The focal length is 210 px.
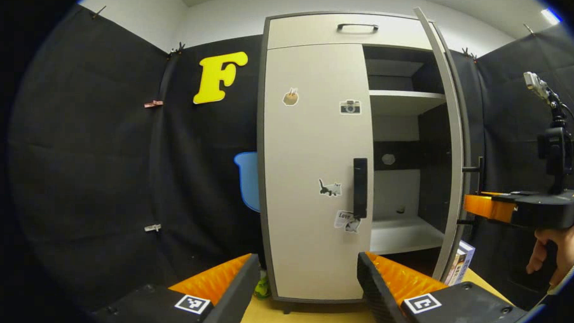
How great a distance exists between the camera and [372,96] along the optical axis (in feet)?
1.548

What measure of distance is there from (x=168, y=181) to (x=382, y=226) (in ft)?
3.345

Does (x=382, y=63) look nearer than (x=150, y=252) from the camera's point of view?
Yes

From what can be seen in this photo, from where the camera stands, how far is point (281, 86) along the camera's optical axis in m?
0.477

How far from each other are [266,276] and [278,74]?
76.4 cm

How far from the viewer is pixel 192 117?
93.7 centimetres

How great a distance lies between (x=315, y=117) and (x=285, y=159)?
0.133 meters

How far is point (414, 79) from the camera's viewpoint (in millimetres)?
623

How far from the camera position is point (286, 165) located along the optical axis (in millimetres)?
477

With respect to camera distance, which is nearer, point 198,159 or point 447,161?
point 447,161

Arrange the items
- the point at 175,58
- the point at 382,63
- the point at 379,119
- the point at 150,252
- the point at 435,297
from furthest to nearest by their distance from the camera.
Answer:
the point at 175,58 > the point at 150,252 > the point at 379,119 > the point at 382,63 > the point at 435,297

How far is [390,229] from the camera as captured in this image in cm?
60.1

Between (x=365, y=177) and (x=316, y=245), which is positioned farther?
(x=316, y=245)

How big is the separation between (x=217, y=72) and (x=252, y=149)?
51.0cm

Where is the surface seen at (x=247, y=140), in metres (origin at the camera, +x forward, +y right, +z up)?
(0.906, -0.180, 0.106)

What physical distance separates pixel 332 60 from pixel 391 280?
525 millimetres

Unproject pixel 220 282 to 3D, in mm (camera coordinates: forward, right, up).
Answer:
(100, -43, -84)

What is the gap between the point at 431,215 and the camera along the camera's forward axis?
55.3cm

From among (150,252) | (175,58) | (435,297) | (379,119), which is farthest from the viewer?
(175,58)

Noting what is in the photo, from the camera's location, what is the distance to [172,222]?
947 mm

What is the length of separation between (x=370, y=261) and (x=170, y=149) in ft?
3.522

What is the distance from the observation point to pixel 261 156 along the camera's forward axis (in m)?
0.486

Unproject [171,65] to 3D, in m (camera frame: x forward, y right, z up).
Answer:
(0.937, -0.702, 0.632)
